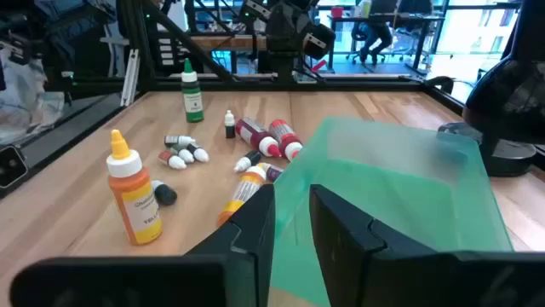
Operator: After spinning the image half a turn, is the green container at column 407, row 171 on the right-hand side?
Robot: no
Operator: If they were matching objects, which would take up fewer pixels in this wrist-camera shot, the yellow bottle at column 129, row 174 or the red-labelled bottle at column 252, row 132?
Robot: the red-labelled bottle
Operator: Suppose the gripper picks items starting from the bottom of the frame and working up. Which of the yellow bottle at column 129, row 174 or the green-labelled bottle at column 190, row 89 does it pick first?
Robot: the yellow bottle
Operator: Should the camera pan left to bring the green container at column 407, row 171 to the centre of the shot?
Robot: no
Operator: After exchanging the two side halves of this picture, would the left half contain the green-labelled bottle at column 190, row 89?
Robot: no
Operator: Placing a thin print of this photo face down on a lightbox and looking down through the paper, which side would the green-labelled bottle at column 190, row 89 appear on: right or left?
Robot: right
